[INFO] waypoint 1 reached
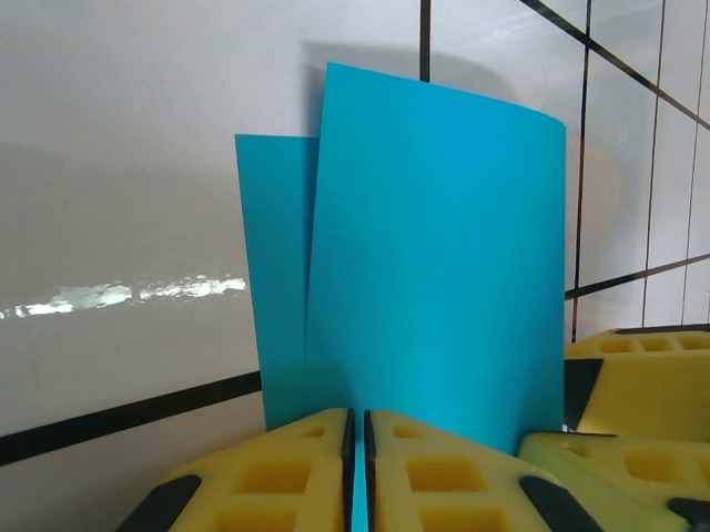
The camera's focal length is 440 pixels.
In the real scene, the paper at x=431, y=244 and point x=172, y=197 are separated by 56 mm, point to point.
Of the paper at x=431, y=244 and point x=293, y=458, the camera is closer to point x=293, y=458.
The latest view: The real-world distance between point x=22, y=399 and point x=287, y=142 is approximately 58 mm.
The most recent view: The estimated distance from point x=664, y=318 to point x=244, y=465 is 308 mm.
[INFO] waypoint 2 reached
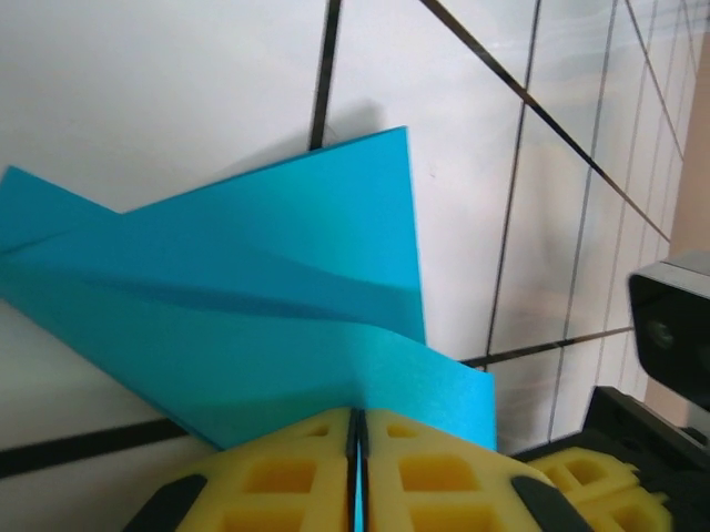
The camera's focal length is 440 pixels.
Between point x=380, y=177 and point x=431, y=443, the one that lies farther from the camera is point x=380, y=177.
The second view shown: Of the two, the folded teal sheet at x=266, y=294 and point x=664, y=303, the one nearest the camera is the folded teal sheet at x=266, y=294.
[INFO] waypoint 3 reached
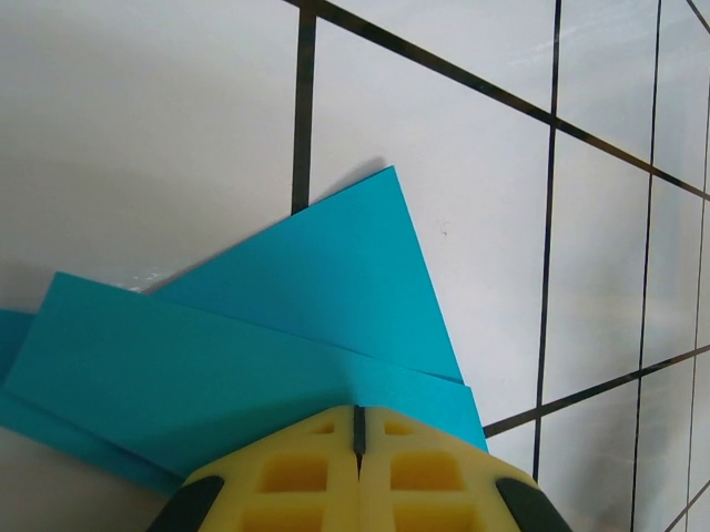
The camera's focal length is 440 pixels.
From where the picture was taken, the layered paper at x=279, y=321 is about 83 mm away.
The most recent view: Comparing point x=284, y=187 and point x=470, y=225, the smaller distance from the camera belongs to point x=284, y=187.
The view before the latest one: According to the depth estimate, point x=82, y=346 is 61 mm from the camera.
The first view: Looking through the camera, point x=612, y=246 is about 208 mm away.
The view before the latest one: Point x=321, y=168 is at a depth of 87 mm.
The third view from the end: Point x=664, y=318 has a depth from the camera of 284 mm.
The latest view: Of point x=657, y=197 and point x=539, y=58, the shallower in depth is point x=539, y=58.
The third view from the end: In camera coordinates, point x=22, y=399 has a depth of 58 mm.
